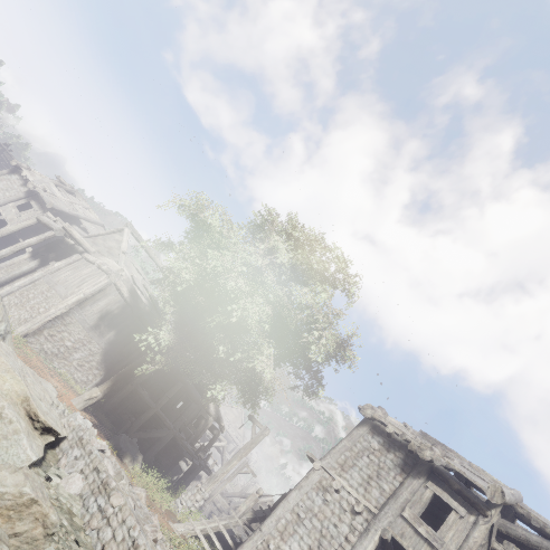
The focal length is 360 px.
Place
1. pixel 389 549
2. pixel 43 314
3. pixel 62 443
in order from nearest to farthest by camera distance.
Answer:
pixel 62 443 → pixel 389 549 → pixel 43 314

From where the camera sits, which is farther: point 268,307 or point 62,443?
point 268,307

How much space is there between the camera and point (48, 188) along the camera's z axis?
1199 inches

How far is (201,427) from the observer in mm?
27839

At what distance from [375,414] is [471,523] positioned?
14.2 feet

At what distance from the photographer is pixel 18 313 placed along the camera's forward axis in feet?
62.8

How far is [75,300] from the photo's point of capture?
746 inches

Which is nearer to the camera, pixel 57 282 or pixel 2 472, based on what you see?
pixel 2 472

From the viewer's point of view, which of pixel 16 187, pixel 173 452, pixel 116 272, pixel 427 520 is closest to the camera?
pixel 427 520

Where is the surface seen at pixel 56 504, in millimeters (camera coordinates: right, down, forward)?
(-4298, 4546, 7531)

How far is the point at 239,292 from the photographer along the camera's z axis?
10.9 m

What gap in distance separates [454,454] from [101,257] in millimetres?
22292

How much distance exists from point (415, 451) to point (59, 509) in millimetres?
11122

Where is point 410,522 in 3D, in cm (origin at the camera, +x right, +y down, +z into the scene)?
(440, 794, 1152)

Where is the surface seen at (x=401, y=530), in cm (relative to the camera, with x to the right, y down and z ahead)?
(409, 814, 1148)

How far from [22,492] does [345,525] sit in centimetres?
1011

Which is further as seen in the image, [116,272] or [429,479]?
[116,272]

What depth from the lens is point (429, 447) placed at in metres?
12.4

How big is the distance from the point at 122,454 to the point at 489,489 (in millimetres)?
13652

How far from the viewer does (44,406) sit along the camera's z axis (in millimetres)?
8004

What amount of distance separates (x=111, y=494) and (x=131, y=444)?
895 cm

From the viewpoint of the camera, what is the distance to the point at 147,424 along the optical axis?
73.0 ft

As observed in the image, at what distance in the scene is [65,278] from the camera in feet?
69.6
